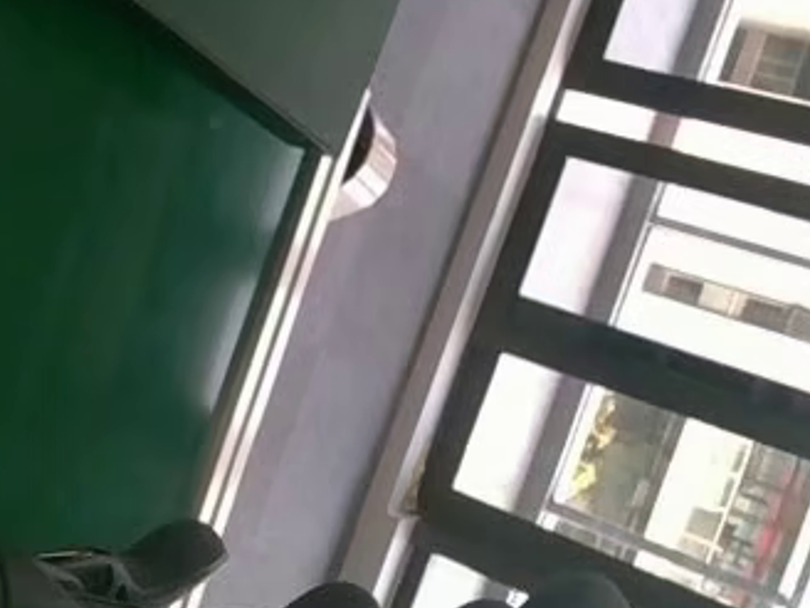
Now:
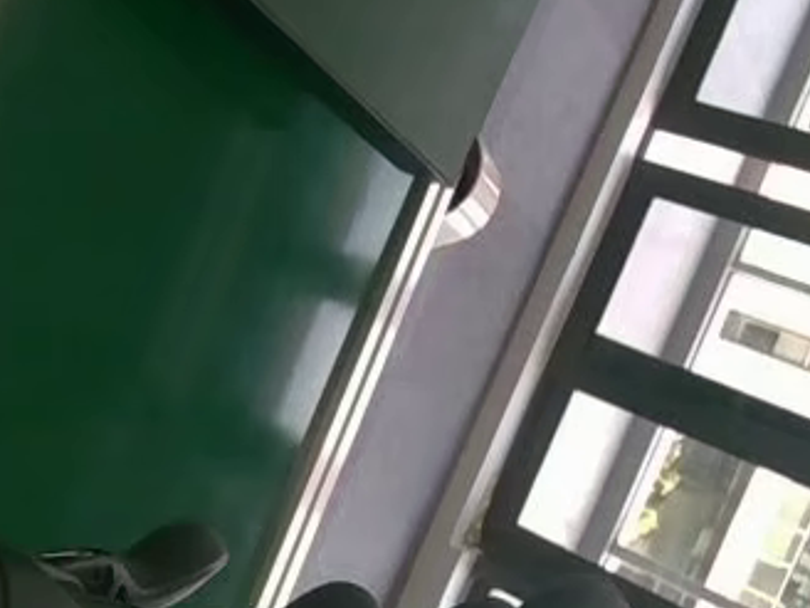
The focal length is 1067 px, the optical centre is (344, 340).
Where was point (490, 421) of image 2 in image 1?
[421, 389]
